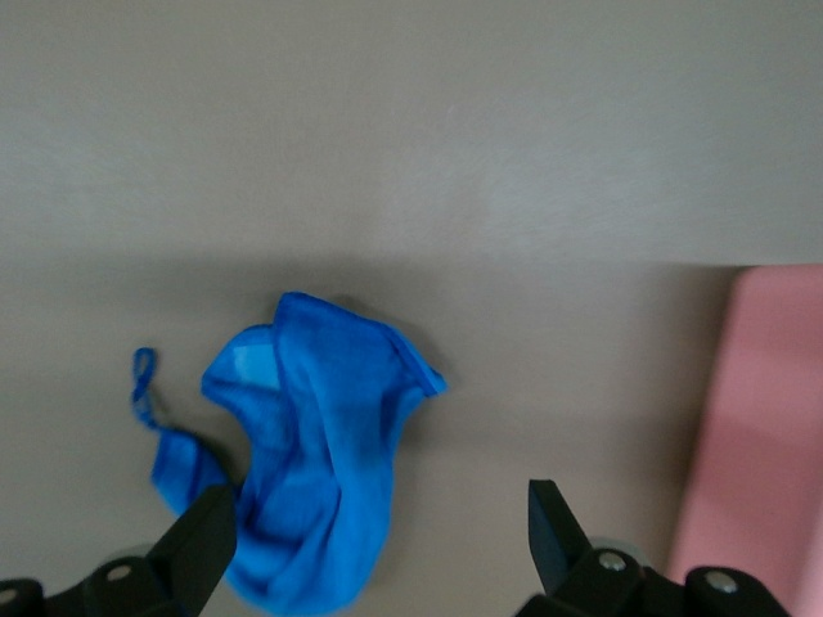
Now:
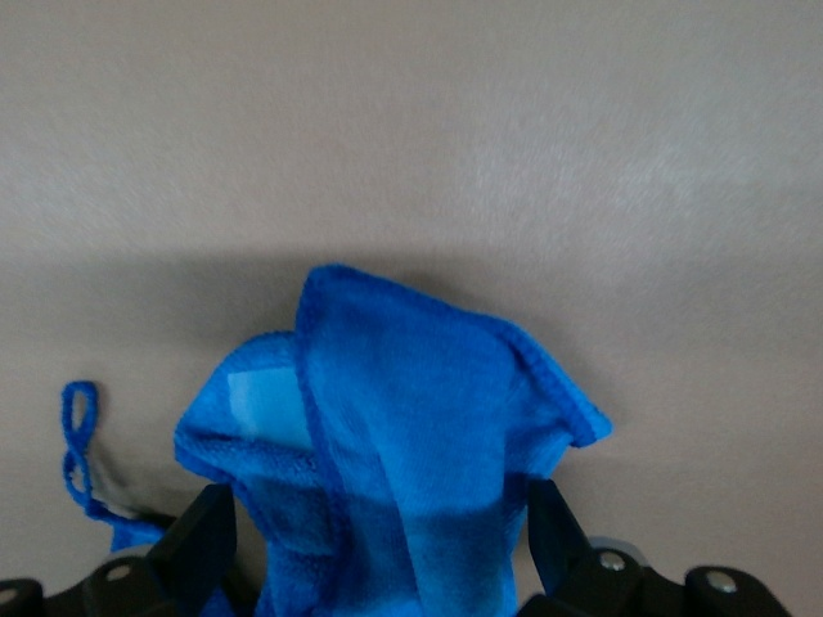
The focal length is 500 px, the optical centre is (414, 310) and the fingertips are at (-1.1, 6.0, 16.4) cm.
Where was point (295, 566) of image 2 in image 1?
[267, 456]
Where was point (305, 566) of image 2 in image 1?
[273, 455]
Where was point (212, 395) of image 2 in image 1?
[224, 359]
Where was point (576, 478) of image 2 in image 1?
[433, 414]
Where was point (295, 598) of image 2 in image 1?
[266, 473]
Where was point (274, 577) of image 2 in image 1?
[255, 463]
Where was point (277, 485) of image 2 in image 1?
[259, 410]
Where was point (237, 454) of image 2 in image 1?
[237, 392]
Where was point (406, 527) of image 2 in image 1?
[326, 431]
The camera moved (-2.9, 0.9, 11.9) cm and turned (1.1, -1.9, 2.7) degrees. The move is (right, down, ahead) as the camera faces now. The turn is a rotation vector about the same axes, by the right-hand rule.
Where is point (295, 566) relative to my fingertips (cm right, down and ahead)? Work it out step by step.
In image 1: (267, 456)
Lens distortion: small
With the camera's turn undone = (267, 456) rotated by (-1.1, 1.9, -2.7) degrees = (291, 471)
Parallax in y = 471 - 566 = -95 px
Pixels from centre = 471 - 310 = 161 px
Depth = (focal length * move down - pixels from centre * move ahead) / parallax = (500 * 0.9 - 161 * 11.9) / (-95) = (450 - 1915.9) / (-95) = -1465.9 / (-95) = 15.4 cm
Right of the camera = (x - centre x) * depth / focal length = (295 - 414) * 15.4 / 500 = -3.7 cm
Down from the camera = (y - centre y) * depth / focal length = (566 - 310) * 15.4 / 500 = 7.9 cm
From the fingertips = (right, down, depth) - fingertips = (-3.7, 7.9, 15.4) - (-1.1, 6.0, 16.4) = (-2.6, 1.9, -1.0) cm
Between the fingers? no
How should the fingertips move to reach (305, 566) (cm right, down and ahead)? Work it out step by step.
In image 1: (273, 455)
Lens distortion: small
With the camera's turn undone = (273, 455) rotated by (-1.1, 1.9, -2.7) degrees = (297, 470)
Parallax in y = 470 - 566 = -96 px
Pixels from centre = 470 - 310 = 160 px
Depth = (focal length * move down - pixels from centre * move ahead) / parallax = (500 * 0.9 - 160 * 11.9) / (-96) = (450 - 1904) / (-96) = -1454 / (-96) = 15.1 cm
Right of the camera = (x - centre x) * depth / focal length = (305 - 414) * 15.1 / 500 = -3.3 cm
Down from the camera = (y - centre y) * depth / focal length = (566 - 310) * 15.1 / 500 = 7.7 cm
From the fingertips = (right, down, depth) - fingertips = (-3.3, 7.7, 15.1) - (-1.1, 6.0, 16.4) = (-2.2, 1.7, -1.3) cm
Between the fingers? maybe
